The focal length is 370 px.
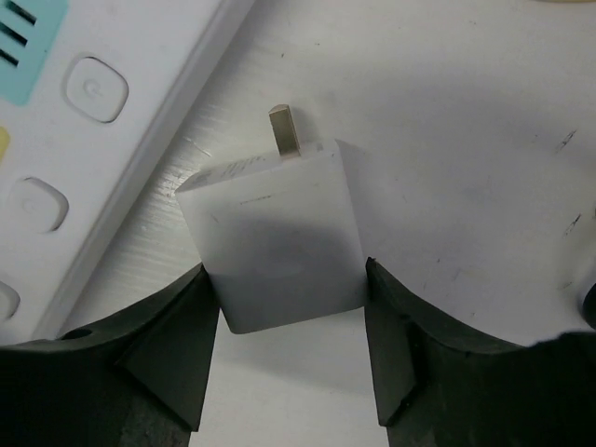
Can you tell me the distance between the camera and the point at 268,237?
11.9cm

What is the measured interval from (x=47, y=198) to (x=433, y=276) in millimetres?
146

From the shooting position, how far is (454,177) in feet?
0.47

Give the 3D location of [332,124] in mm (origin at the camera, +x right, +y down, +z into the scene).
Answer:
(10, -36, 134)

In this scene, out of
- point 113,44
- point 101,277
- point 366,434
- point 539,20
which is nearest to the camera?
point 113,44

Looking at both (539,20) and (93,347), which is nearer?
(93,347)

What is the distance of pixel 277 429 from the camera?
18.9 cm

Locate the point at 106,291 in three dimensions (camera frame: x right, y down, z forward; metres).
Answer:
(-0.086, 0.030, 0.157)

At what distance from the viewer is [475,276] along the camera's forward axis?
159 mm

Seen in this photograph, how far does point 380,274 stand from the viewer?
0.404 feet

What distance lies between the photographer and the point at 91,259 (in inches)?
5.19

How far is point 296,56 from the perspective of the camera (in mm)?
125

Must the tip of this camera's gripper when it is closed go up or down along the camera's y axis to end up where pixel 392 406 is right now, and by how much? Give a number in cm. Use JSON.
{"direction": "down", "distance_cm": 2.7}

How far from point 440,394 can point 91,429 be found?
0.06 meters

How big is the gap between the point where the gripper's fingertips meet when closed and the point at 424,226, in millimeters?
56

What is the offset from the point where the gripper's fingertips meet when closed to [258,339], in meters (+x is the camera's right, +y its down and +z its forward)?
(-0.016, 0.036, 0.019)

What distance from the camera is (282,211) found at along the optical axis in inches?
4.56

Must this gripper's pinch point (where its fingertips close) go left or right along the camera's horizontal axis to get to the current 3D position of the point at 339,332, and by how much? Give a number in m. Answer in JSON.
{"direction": "right", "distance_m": 0.021}

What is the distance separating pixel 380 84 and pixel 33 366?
12.3 centimetres

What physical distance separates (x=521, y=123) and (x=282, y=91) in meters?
0.09

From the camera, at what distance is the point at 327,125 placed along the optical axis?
5.28 inches

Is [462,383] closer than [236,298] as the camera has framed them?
Yes

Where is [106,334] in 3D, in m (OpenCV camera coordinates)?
(-0.040, 0.023, 0.073)

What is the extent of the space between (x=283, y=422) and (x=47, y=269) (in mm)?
133

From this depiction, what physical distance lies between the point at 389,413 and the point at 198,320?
0.06 metres

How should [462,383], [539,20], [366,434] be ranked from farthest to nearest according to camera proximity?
[366,434] > [539,20] > [462,383]

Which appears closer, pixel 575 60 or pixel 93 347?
pixel 93 347
